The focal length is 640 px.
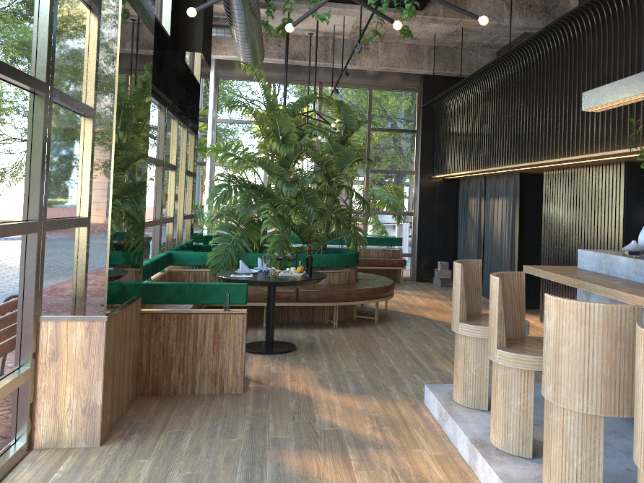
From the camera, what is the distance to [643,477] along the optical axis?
2172 mm

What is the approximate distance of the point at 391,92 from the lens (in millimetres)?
12342

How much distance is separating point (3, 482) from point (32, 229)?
1.33m

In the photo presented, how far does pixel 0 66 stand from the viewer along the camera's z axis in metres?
3.30

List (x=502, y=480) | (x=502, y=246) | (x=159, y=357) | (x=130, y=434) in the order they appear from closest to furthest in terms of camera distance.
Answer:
(x=502, y=480), (x=130, y=434), (x=159, y=357), (x=502, y=246)

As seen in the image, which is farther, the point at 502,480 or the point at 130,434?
the point at 130,434

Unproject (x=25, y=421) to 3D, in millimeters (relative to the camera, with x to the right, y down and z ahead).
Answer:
(-1690, 1023, 4047)

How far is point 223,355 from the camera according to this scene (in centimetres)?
518

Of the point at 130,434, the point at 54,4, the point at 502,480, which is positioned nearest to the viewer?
the point at 502,480

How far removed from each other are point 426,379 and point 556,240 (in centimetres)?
326

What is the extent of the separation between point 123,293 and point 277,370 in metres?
1.85

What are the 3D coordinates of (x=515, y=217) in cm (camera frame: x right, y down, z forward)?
(283, -34, 917)

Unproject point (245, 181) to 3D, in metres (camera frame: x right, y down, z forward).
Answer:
(-1.00, -0.79, 8.56)

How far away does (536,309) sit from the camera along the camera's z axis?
9.39 meters

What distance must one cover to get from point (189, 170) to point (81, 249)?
4046 mm

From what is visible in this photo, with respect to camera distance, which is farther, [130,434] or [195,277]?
[195,277]

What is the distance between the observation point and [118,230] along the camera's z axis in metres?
4.28

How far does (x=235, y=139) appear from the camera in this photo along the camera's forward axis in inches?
481

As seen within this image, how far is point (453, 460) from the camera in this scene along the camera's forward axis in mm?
3876

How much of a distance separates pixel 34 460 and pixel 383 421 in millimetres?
2121

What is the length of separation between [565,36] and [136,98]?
14.7 feet

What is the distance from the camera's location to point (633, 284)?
13.0 ft
